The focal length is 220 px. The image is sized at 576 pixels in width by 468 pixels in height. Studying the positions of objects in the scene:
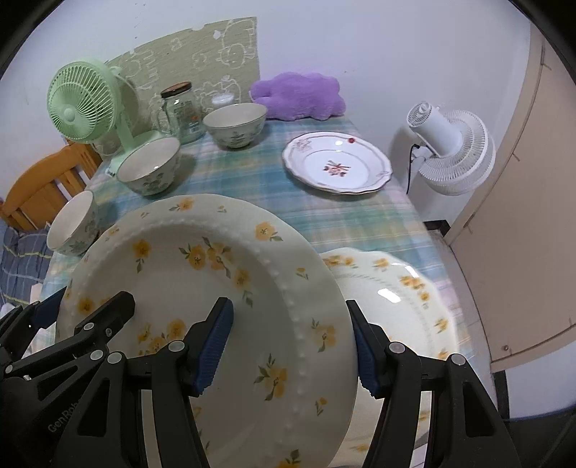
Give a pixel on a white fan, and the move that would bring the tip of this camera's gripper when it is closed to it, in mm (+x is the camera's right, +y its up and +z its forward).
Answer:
[450,151], offset (449, 299, 315)

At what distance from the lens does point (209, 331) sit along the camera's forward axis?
0.083 metres

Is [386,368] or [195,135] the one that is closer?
[386,368]

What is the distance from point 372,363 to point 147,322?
13.7 centimetres

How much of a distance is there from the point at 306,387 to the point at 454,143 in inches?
25.95

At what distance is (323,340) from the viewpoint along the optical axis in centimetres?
8.8

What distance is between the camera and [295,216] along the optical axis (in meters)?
0.300

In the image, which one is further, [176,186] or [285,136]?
[285,136]

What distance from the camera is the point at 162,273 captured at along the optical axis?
0.134 meters

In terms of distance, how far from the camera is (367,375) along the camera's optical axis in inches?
2.80

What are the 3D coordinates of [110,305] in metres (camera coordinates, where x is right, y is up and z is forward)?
(-0.099, -0.033, 0.093)

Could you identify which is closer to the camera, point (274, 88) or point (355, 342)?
point (355, 342)

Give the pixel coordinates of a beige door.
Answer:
(522,216)

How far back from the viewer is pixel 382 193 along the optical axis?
1.065 feet

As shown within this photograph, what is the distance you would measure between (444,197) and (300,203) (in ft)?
3.345

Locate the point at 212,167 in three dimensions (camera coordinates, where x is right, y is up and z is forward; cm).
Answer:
(-13.5, 14.4, 37.2)

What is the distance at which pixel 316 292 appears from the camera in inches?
3.94

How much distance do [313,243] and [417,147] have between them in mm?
494

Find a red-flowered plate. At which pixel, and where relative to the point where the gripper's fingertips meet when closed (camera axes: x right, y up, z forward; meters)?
(336, 166), offset (0.084, 0.174, 0.227)

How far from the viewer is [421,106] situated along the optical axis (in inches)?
16.57
